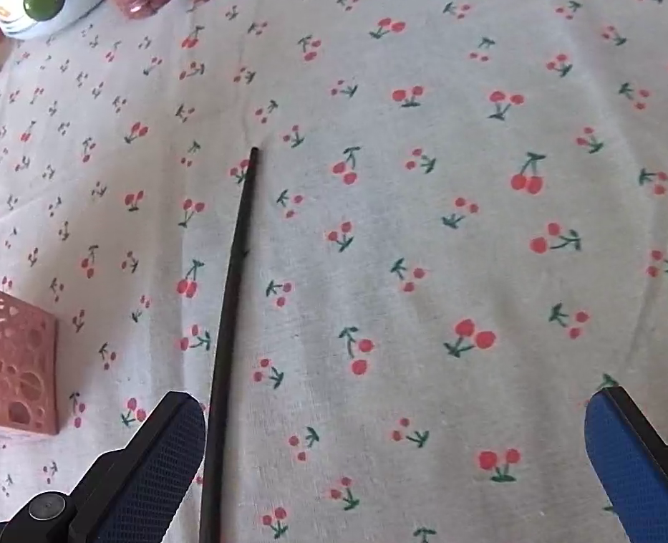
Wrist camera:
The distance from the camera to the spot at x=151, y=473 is 9.3 centimetres.
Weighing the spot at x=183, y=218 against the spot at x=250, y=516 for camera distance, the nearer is the spot at x=250, y=516.
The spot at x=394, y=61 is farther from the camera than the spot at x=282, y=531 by 4.9 centimetres.
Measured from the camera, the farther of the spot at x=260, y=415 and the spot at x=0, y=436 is the spot at x=0, y=436.
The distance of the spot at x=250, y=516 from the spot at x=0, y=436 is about 15.3 centimetres.
